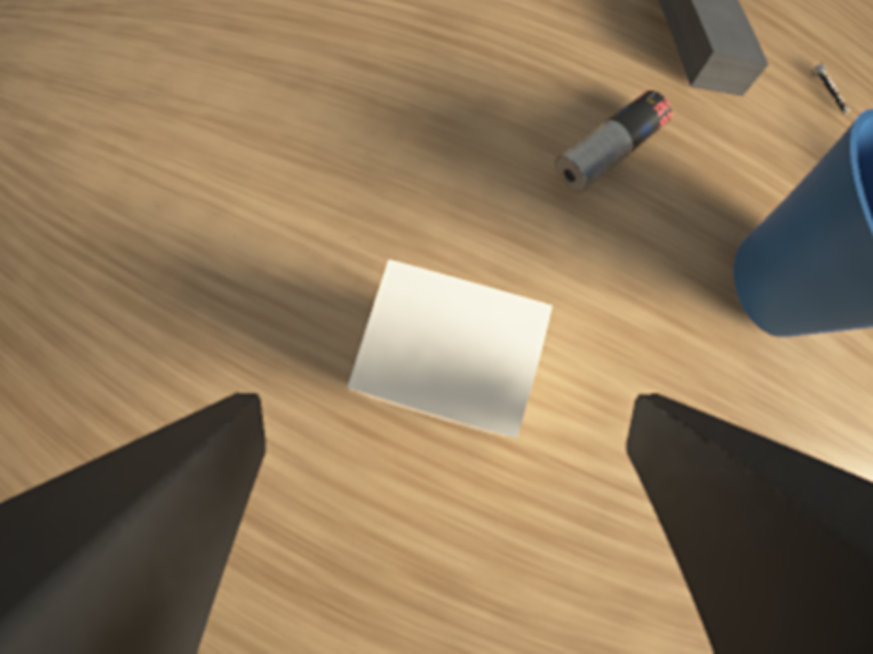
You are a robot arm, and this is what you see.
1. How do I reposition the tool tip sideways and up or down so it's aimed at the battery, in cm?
Right: 7.5cm / up: 7.6cm
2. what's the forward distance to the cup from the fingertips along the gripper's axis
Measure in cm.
About 1.4cm
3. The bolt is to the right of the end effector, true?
Yes
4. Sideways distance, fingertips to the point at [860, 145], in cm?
Right: 15.8cm
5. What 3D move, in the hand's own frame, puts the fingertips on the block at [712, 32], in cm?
Right: 14.0cm / up: 14.0cm / forward: 11.9cm
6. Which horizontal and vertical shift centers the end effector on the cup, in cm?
Right: 12.6cm / up: 4.8cm
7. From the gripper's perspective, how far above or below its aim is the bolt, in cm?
Up: 14.4cm
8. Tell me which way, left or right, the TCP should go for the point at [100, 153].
Left
